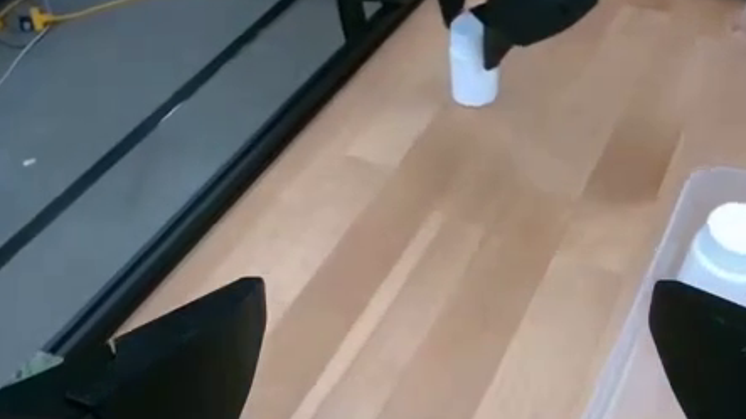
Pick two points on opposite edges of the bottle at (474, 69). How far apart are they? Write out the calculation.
True size ≈ 7.5 cm
Edges: (474, 15), (474, 105)
Size in pixels = 105 − 15 = 90 px
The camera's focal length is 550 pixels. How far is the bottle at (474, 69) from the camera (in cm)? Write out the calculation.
Distance = focal length × true size / size in pixels = 550 × 7.5 / 90 = 45.8 cm
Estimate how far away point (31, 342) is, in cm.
143.6
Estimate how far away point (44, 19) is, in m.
2.569
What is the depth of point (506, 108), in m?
0.474
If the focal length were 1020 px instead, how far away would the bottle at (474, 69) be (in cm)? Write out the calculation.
Distance = focal length × true size / size in pixels = 1020 × 7.5 / 90 = 85.0 cm
